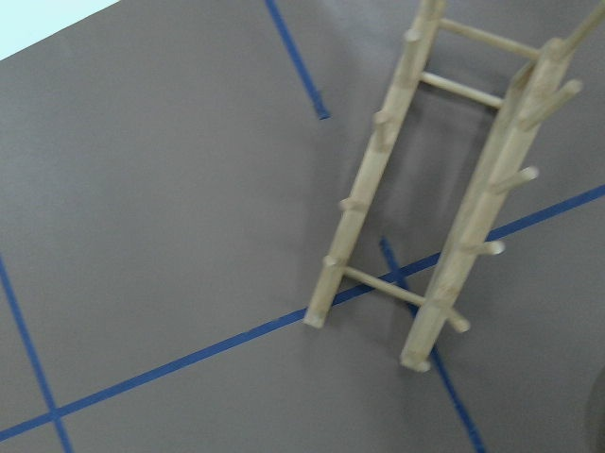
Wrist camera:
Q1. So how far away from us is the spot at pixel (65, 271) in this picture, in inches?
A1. 19.0in.

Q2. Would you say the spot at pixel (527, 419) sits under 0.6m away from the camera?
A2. Yes.

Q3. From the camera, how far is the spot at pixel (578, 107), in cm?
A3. 43.0cm.

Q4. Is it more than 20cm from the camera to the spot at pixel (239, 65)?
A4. Yes.

